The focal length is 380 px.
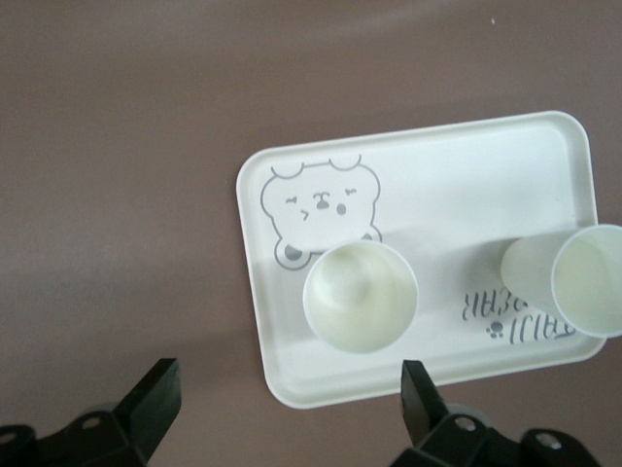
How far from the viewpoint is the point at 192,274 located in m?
0.32

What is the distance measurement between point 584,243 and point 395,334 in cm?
16.8

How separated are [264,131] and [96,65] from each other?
0.498ft

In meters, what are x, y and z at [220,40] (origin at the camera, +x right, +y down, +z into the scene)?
(-0.080, -0.169, 0.320)

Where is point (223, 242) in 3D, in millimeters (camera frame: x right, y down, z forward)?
(-78, 4, 324)

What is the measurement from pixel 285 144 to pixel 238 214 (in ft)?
0.24

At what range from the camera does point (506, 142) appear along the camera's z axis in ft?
1.09

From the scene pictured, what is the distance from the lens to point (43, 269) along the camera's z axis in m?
0.32

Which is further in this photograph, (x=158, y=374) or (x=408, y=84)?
(x=408, y=84)

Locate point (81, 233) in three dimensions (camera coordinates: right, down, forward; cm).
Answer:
(-19.8, -0.4, 31.8)

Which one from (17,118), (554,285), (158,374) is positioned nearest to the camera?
(158,374)

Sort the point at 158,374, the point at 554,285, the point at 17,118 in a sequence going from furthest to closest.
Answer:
the point at 17,118, the point at 554,285, the point at 158,374

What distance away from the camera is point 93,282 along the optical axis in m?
0.32

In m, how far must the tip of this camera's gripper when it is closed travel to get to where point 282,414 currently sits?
0.19

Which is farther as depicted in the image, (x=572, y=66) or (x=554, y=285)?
(x=572, y=66)

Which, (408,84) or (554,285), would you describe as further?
(408,84)

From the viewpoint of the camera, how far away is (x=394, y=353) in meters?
0.33

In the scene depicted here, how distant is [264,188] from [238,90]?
0.09 metres

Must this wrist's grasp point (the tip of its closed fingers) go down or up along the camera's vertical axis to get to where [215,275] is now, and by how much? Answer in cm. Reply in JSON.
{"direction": "up", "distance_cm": 3.0}

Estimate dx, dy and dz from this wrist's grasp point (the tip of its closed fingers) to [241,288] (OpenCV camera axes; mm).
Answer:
(-52, -19, 161)

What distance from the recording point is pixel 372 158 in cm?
32.6

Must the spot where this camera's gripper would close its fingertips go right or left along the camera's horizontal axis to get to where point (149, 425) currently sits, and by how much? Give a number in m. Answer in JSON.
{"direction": "left", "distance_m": 0.044}

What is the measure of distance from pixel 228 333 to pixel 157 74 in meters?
0.23

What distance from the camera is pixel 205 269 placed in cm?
32.4

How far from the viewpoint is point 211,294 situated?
0.32 metres

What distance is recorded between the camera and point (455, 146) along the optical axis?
33.0 centimetres

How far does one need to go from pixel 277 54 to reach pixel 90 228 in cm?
21.7
